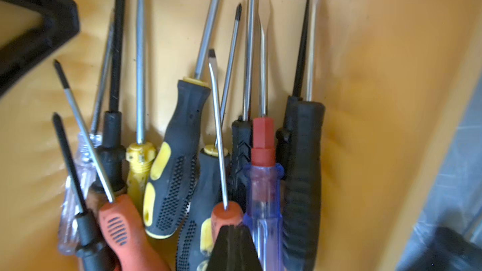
According to the wrist camera, the screwdriver near (x=172, y=172) sits relative to the claw's center line at 0.8 centimetres up.
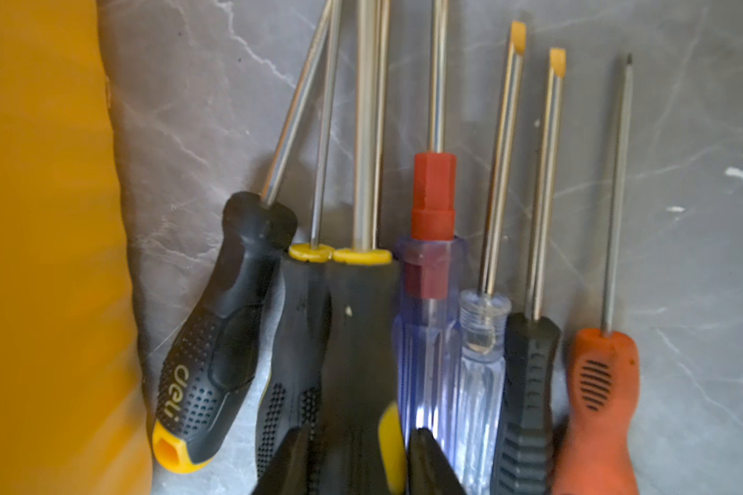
According to the wrist camera, the yellow end cap near (x=170, y=452) sits relative to the claw's center line at 1.4 centimetres down.
